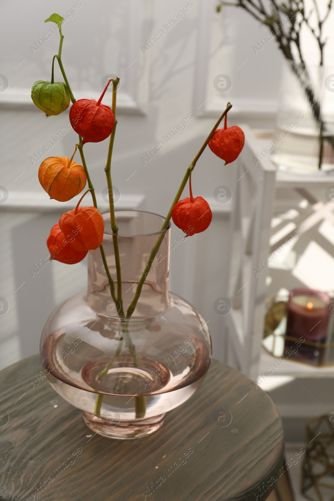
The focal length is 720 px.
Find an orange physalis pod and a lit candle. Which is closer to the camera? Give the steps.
Orange physalis pod: pixel (83, 227), depth ≈ 65.9 cm
Lit candle: pixel (308, 314), depth ≈ 125.2 cm
Comparison: 65.9 < 125.2
Answer: orange physalis pod
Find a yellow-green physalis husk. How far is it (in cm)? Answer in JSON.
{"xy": [50, 96], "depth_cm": 64.1}
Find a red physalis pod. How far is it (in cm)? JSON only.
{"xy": [92, 119], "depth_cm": 63.6}
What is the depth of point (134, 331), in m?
0.772
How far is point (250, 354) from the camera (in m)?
1.192
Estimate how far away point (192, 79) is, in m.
1.301
